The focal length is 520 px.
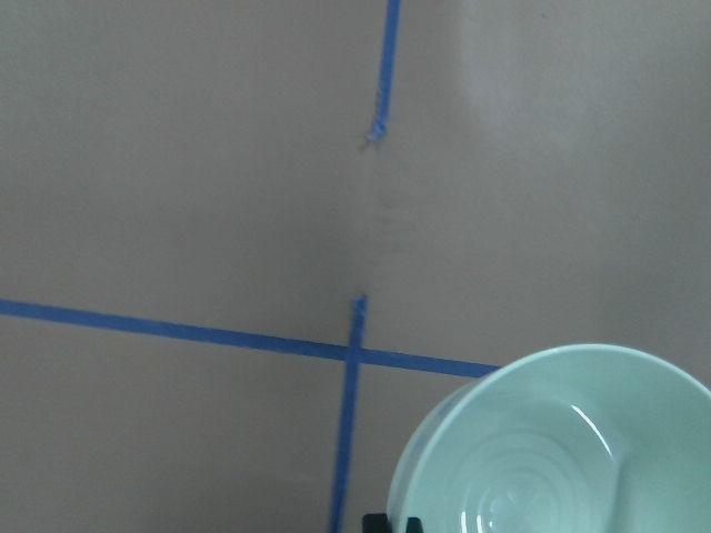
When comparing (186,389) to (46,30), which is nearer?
(186,389)

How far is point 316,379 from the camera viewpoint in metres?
0.341

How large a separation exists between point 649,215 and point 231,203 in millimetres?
304

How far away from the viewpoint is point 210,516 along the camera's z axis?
0.320 metres

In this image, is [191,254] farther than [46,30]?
No

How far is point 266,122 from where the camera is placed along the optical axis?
0.372 m

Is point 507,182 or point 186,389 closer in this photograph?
point 186,389

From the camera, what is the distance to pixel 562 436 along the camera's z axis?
0.215m

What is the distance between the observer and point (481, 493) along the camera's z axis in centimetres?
21.4

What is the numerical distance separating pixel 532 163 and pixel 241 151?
212mm

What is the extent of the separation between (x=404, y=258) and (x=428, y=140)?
91 mm

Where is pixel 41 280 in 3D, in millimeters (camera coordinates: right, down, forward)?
(-207, 7, 340)

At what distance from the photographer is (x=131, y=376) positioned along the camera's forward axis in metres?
0.332

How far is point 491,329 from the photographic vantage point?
14.01 inches

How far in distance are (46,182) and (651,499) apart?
39.1 cm

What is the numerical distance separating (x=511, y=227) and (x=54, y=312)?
0.315 m

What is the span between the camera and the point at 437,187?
0.373 metres

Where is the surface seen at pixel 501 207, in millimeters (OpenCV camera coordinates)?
(105, -45, 373)

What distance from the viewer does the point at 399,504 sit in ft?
0.598

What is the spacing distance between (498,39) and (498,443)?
1.034 feet

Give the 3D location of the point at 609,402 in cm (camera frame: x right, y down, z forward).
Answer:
(10.1, 5.3, 20.6)
